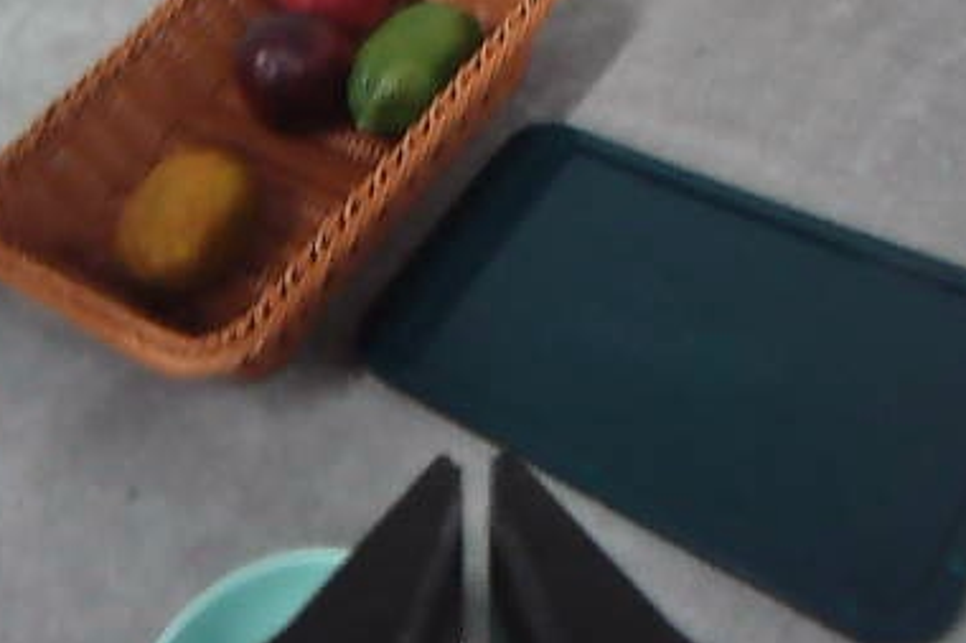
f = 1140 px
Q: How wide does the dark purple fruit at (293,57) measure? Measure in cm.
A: About 5.4 centimetres, judging by the image.
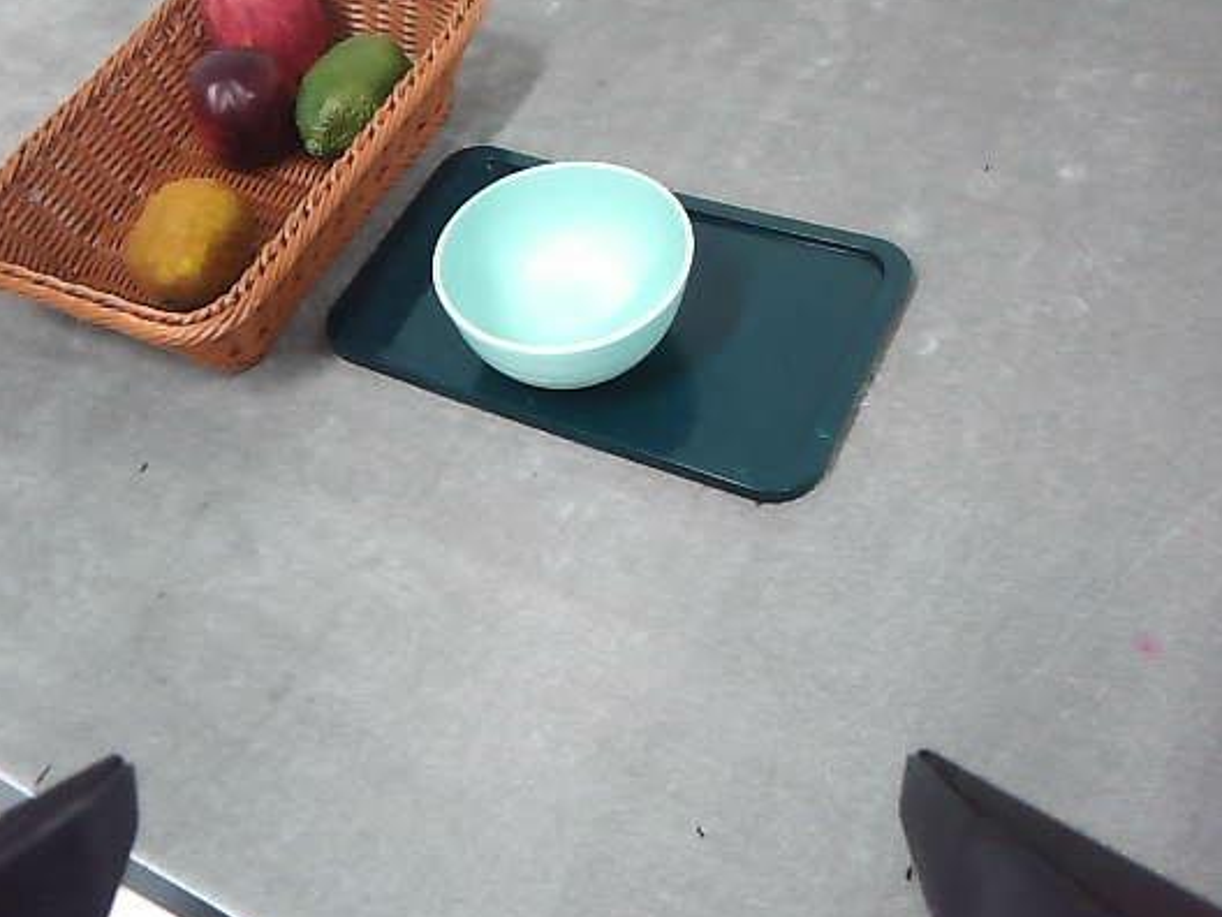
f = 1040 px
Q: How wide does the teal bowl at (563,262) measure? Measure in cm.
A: About 11.5 centimetres, judging by the image.
